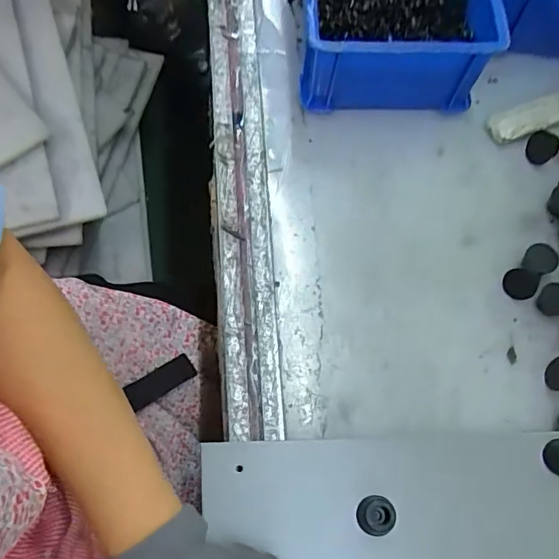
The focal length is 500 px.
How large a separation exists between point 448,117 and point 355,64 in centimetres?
10.1

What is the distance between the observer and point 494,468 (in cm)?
32.4

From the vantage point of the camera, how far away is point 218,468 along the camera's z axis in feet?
1.004

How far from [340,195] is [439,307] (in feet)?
0.392

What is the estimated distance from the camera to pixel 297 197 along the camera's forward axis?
424 millimetres

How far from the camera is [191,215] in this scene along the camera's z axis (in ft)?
4.795

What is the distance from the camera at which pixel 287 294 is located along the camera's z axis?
38.2cm

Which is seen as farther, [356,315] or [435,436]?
[356,315]

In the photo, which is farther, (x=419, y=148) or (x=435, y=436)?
(x=419, y=148)

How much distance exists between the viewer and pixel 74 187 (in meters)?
0.904

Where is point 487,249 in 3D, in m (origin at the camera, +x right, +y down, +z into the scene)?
(0.162, -0.017, 0.412)

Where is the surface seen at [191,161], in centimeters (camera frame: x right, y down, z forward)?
(-22.0, -27.2, 134.1)

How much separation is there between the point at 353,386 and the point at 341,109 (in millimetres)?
241

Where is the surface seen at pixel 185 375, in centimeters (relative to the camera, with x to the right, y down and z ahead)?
(-8.8, 9.3, 46.0)

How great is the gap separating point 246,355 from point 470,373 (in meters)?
0.164

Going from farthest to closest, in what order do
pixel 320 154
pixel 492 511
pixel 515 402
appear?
1. pixel 320 154
2. pixel 515 402
3. pixel 492 511

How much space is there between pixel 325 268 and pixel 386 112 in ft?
0.510

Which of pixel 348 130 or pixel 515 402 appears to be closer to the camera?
pixel 515 402

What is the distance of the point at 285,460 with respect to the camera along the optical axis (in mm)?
312

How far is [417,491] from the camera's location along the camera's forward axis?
311 mm

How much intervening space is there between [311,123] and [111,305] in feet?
0.753

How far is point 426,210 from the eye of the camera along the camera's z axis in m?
0.419

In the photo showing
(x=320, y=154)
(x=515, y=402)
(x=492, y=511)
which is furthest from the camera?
(x=320, y=154)
